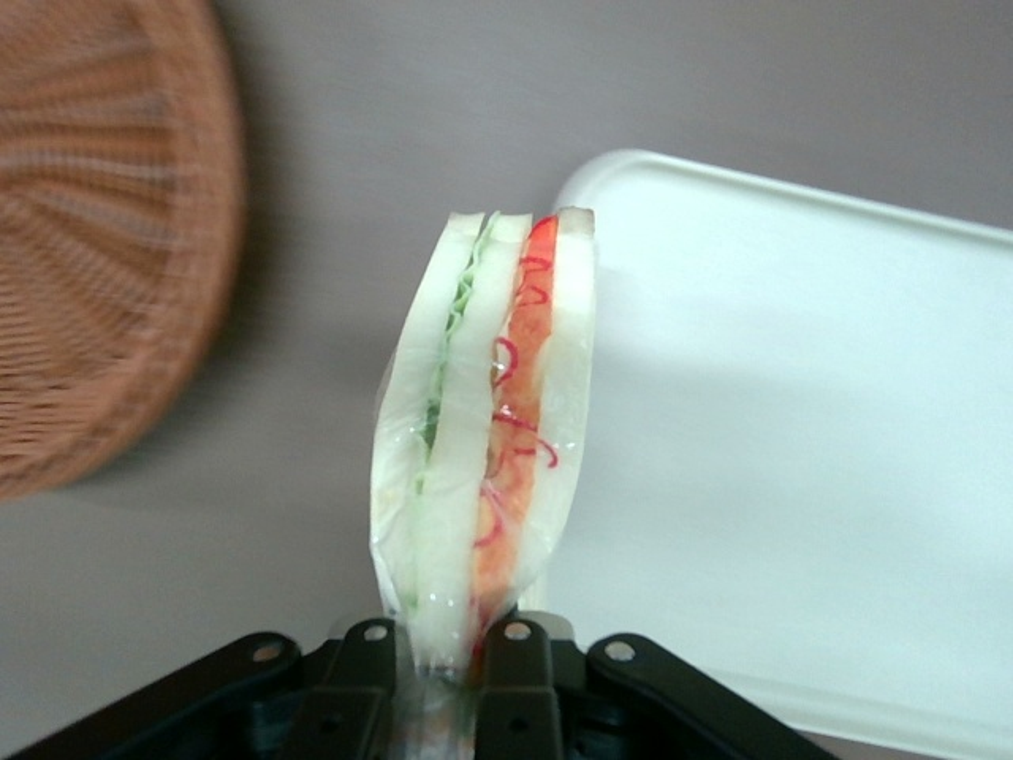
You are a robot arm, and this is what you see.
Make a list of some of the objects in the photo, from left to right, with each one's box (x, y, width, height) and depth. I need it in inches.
brown wicker basket: [0, 0, 242, 499]; 10.3 in
white plastic tray: [549, 150, 464, 608]; 11.9 in

